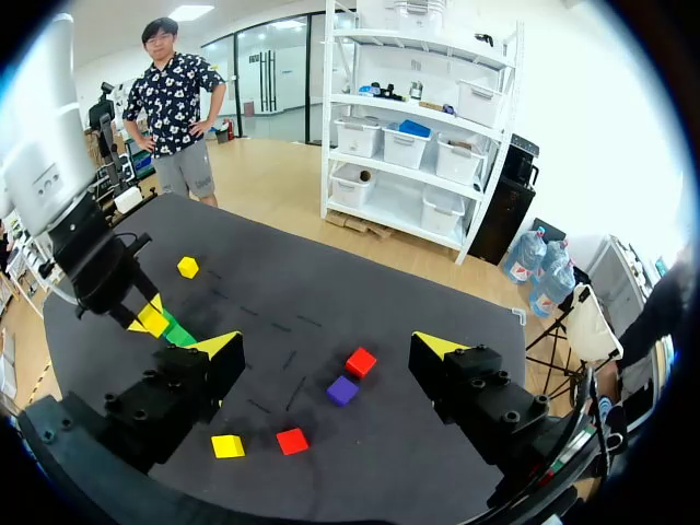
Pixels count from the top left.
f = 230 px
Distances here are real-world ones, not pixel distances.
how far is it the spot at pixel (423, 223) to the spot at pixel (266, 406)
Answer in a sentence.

Measured in 3D, the distance from the spot at pixel (423, 223) to the spot at pixel (266, 406) is 149.8 cm.

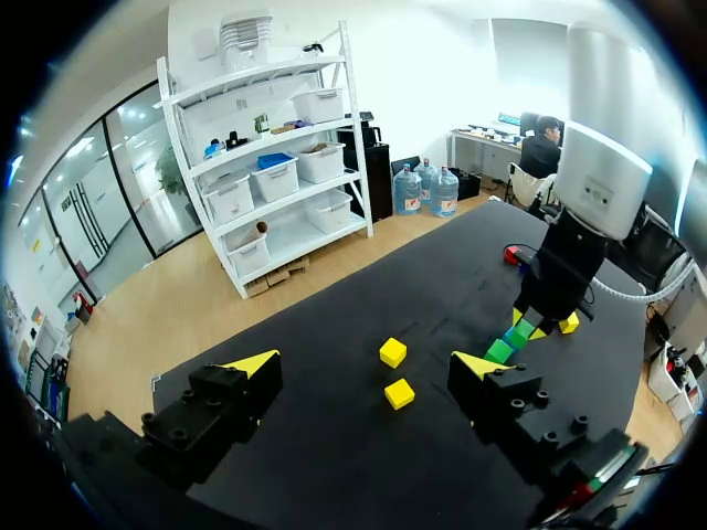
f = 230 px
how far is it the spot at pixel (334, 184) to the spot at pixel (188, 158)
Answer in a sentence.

Measured in 3D, the distance from the spot at pixel (334, 184) to the spot at pixel (188, 158) is 109.3 cm.

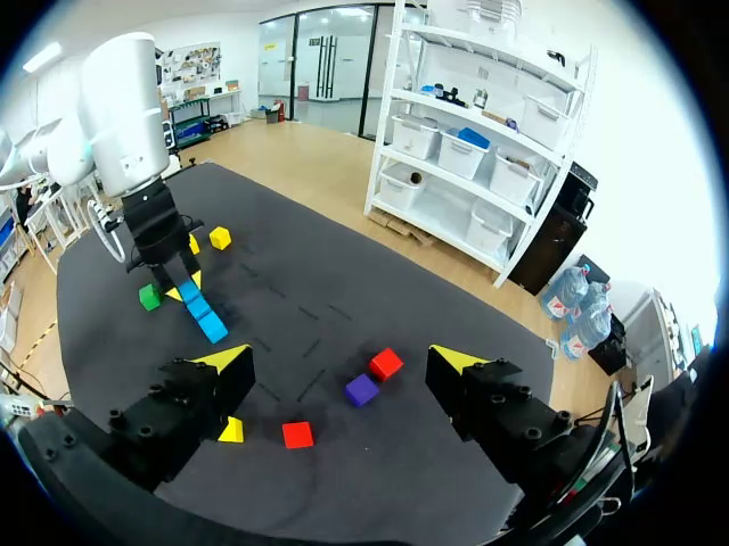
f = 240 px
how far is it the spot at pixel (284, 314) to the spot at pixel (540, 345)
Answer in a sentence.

Measured in 3D, the distance from the spot at pixel (284, 314) to the spot at pixel (540, 345) is 48.0 cm.

